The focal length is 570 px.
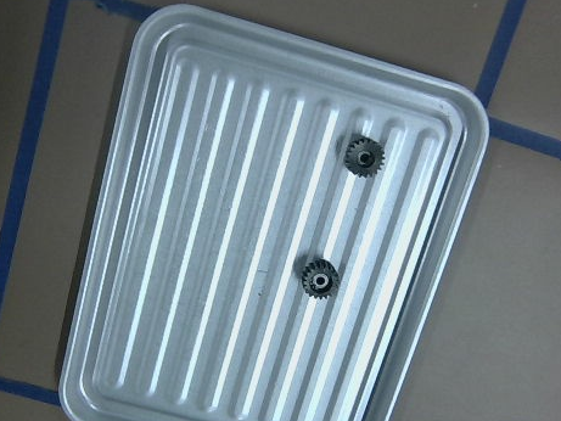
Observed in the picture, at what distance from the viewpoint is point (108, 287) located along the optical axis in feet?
1.109

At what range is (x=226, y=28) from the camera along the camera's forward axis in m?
0.312

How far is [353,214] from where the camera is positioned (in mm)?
333

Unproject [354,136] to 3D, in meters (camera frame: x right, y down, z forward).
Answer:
(0.042, -0.042, 0.325)

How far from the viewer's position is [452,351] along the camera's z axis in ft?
1.151

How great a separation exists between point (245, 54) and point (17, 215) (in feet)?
0.534

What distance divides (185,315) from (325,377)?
95mm

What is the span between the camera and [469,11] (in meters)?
0.317

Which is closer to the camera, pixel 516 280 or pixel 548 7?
pixel 548 7

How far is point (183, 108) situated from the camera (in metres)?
0.322

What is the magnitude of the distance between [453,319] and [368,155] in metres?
0.118

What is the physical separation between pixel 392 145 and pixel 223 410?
0.636 feet

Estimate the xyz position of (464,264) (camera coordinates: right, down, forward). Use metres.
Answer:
(0.111, 0.033, 0.341)

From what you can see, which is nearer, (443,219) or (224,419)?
(443,219)

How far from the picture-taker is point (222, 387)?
35.0 cm

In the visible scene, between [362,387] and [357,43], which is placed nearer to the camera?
[357,43]

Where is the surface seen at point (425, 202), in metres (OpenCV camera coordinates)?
(0.085, -0.005, 0.332)

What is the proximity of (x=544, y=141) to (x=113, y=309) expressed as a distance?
27.3 centimetres

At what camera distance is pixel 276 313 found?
343 millimetres

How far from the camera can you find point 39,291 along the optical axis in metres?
0.341

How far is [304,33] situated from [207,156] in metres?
0.087
